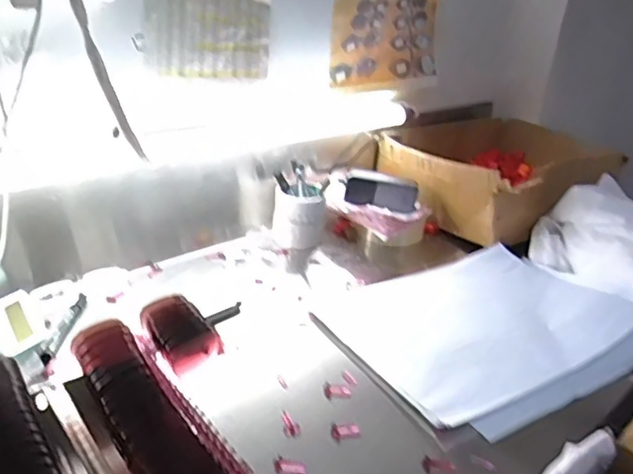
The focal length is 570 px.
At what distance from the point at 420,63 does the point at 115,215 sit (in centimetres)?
65.9

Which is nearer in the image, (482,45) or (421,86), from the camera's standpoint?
(421,86)

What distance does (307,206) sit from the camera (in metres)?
0.954

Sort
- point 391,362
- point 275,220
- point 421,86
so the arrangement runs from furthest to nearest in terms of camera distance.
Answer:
1. point 421,86
2. point 275,220
3. point 391,362

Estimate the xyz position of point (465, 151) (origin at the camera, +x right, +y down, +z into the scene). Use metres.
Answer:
(0.339, -0.196, 1.311)

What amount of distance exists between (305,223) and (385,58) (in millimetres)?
370

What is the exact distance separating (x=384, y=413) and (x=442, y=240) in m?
0.500

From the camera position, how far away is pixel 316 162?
1.131 m

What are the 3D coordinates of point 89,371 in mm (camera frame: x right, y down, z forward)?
(-204, 121, 518)

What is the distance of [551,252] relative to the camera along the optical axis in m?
0.962

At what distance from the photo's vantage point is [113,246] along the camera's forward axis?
2.849 ft

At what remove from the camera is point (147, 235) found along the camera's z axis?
2.894ft

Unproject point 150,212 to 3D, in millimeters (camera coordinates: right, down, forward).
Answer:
(-251, -37, 866)

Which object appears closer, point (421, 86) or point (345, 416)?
point (345, 416)

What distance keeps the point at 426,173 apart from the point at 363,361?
17.43 inches

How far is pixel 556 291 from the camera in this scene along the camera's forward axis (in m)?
0.879

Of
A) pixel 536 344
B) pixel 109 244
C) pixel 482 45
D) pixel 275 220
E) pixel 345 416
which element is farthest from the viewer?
pixel 482 45

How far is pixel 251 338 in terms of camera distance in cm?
74.0

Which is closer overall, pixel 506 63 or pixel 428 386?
pixel 428 386

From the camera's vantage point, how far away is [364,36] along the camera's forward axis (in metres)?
1.028

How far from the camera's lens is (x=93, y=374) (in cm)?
51.2

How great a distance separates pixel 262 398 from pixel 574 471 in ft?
1.035

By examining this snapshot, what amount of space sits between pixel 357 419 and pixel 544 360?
0.283 m
